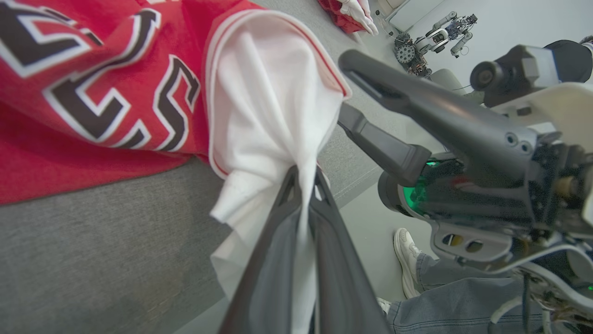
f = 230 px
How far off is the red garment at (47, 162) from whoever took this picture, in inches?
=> 3.6 inches
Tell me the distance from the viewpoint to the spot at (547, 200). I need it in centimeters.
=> 7.6 centimeters
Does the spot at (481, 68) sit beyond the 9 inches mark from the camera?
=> no
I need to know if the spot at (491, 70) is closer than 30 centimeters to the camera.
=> yes
